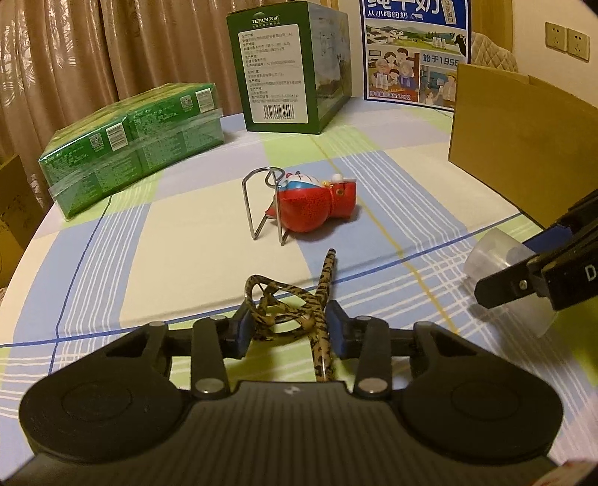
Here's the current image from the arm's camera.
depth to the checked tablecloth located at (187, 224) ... 254 millimetres
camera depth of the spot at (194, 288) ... 193 millimetres
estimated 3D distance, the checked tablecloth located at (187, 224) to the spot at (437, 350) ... 237 millimetres
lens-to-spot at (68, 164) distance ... 256 millimetres
